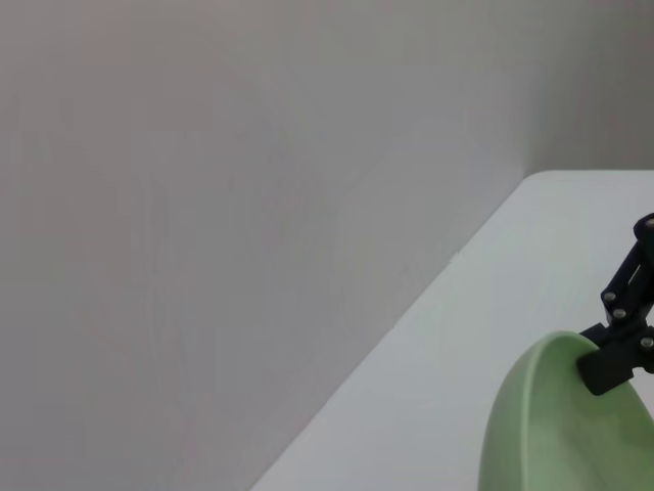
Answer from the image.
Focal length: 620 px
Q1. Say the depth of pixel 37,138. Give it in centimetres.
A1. roughly 36.9 centimetres

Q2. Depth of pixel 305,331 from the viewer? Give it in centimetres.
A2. roughly 56.2 centimetres

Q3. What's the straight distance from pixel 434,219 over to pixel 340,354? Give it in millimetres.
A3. roughly 196 millimetres

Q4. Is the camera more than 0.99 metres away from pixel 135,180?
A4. no

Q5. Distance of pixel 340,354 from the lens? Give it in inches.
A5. roughly 23.8 inches

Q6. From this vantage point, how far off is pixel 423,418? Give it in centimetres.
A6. roughly 53.3 centimetres

